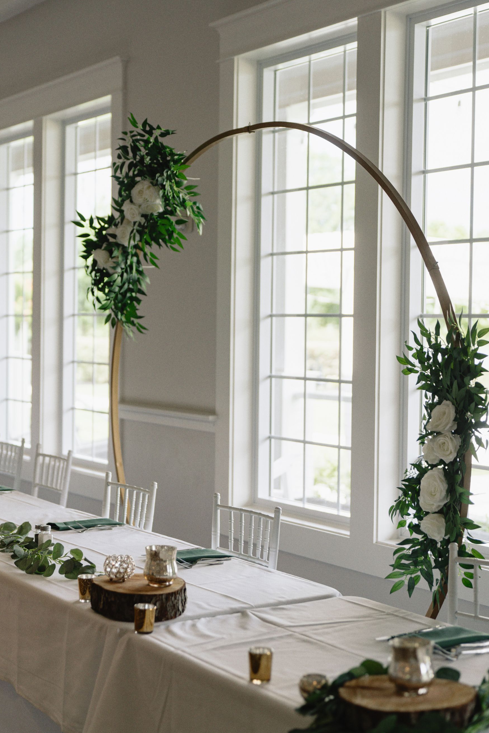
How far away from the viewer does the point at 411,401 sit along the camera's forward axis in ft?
13.3

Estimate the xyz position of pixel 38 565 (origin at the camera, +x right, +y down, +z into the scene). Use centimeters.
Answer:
(-73, 70, 282)

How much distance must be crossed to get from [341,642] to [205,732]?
0.47 m

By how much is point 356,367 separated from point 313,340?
0.53 meters

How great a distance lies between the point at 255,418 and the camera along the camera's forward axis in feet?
15.9

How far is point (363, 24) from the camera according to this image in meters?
3.96

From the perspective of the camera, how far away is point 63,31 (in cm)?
605

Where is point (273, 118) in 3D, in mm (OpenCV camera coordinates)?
(170, -1474, 4718)

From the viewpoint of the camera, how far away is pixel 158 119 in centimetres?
521

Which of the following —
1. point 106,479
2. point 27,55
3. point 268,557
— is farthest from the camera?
point 27,55

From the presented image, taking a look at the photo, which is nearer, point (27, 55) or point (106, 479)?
point (106, 479)

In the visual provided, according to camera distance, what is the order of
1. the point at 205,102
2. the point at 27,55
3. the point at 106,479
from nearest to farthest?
the point at 106,479, the point at 205,102, the point at 27,55

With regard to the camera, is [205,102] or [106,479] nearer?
[106,479]

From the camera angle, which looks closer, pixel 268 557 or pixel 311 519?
pixel 268 557

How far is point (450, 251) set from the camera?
152 inches

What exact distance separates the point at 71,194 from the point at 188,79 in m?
1.80

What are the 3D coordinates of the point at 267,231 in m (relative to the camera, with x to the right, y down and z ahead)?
(0.14, -0.81, 4.76)

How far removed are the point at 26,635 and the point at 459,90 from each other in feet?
9.95

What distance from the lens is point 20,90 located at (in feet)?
21.4

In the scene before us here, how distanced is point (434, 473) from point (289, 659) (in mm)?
1248

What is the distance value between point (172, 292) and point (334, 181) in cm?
136

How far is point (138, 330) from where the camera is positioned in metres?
4.51

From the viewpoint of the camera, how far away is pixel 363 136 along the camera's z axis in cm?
399
